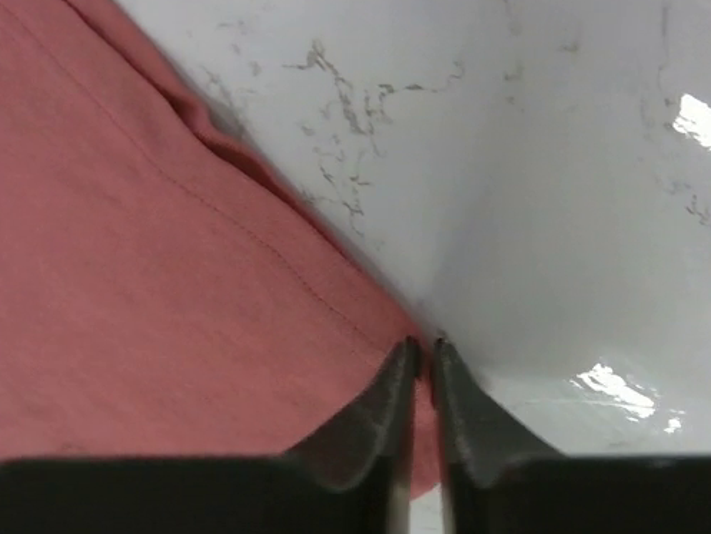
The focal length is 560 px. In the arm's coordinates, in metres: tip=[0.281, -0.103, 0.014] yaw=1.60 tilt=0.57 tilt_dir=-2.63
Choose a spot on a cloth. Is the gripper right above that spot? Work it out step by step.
Cloth: at (168, 311)
Where the gripper would land: (423, 355)
Offset right in the image ≈ -0.085 m
Offset up in the image ≈ 0.001 m
Image right, in the arm's axes = (cos(yaw), sin(yaw)) = (cos(1.60), sin(1.60)) = (-0.029, 1.000)
Image up, in the arm's axes = (-sin(yaw), cos(yaw)) = (-1.000, -0.029)
Move = offset right × image right + offset up × image up = -0.085 × (-0.029, 1.000) + 0.001 × (-1.000, -0.029) = (0.001, -0.085) m
Target = tip + move = (0.281, -0.103) + (0.001, -0.085) = (0.282, -0.188) m
Length of the move = √(0.001² + (-0.085)²) = 0.085 m
Lined up (within 0.02 m)? 0.085 ≥ 0.02, so no
